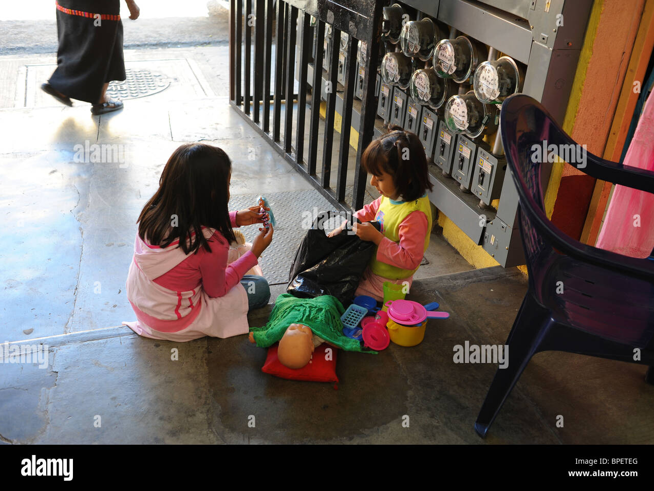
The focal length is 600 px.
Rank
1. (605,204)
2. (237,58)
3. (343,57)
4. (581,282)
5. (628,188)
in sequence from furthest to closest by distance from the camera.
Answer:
(237,58), (343,57), (605,204), (628,188), (581,282)

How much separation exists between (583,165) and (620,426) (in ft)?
2.88

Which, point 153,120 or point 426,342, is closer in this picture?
point 426,342

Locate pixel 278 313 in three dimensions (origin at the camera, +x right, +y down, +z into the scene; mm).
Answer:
(-187, 262, 2313)

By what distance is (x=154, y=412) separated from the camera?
1.95 meters

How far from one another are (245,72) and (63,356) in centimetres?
307

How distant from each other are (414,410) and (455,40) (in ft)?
5.80

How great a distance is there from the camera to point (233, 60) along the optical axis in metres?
4.85

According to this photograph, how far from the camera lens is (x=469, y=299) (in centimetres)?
260

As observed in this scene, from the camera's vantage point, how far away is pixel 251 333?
7.30ft

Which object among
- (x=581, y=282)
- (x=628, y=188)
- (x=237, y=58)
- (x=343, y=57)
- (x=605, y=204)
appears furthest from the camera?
(x=237, y=58)

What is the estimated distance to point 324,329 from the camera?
86.4 inches

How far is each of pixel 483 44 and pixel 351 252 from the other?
1.26 metres

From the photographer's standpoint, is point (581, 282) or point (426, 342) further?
point (426, 342)

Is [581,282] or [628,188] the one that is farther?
[628,188]

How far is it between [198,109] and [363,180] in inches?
90.1

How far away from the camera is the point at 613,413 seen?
79.7 inches

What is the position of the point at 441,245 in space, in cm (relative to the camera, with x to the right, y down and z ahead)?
(67, 0, 351)

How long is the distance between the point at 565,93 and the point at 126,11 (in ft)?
23.2

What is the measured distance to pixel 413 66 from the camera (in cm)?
336

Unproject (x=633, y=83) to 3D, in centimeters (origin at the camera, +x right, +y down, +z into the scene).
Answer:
(120, -63, 233)

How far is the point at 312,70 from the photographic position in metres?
4.71

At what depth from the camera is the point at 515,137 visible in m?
1.74
